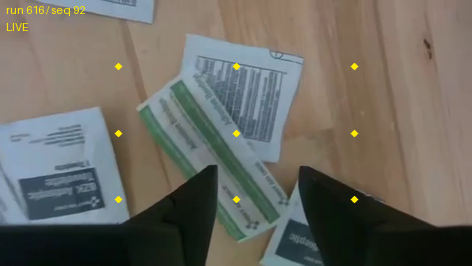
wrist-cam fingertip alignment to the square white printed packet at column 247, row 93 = 1 cm left and 3 cm up.
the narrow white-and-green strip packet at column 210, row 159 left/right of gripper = Left.
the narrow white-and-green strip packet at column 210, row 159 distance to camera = 12 cm.
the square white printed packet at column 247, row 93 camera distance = 11 cm.
